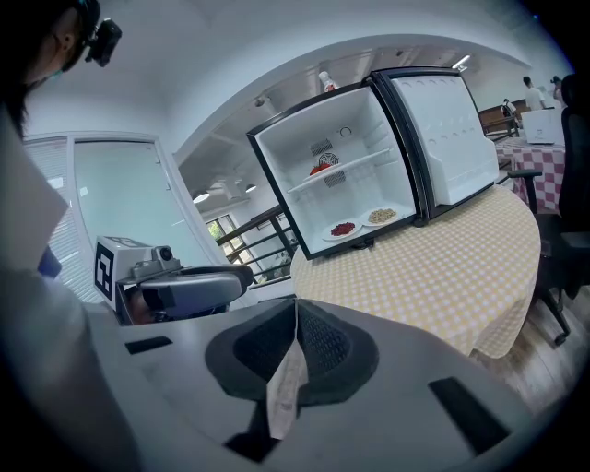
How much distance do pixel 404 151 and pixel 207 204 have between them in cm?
448.7

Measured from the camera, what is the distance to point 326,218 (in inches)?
24.90

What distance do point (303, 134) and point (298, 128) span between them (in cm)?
6.6

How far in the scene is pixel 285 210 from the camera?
1.415 feet

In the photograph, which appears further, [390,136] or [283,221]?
[283,221]

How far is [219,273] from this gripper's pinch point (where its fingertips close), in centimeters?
6.4

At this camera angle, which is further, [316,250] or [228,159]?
[228,159]

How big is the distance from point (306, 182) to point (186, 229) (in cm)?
143.0

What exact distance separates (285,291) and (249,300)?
46.4 cm

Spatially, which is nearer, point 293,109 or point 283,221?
point 293,109

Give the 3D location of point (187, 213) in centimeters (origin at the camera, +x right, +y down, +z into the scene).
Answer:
(-115.0, -18.9, 125.4)

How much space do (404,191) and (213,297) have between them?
0.54 m

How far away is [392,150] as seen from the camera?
1.129ft

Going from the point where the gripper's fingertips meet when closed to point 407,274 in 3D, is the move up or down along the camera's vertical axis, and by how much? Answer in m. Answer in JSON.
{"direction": "down", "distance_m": 0.046}

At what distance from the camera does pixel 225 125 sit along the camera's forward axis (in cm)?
270.6

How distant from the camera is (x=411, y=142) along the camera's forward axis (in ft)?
0.89

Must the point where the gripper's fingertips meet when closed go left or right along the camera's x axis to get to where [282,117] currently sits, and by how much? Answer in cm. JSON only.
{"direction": "left", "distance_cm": 3.3}

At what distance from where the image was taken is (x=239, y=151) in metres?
3.48

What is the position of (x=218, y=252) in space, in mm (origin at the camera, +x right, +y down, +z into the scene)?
(-861, 234, 1430)

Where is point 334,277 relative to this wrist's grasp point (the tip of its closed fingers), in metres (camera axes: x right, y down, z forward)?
(0.120, 0.083, 0.289)

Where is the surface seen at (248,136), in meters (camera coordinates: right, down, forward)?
(-0.147, -0.292, 0.371)

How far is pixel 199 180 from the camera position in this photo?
128.25 inches

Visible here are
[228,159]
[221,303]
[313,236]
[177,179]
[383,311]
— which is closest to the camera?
[221,303]

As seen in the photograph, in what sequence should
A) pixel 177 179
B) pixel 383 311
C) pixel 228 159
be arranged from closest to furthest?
pixel 383 311 → pixel 177 179 → pixel 228 159

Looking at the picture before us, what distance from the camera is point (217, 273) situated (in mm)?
112

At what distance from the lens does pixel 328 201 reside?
60.8 centimetres

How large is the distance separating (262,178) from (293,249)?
10.530 feet
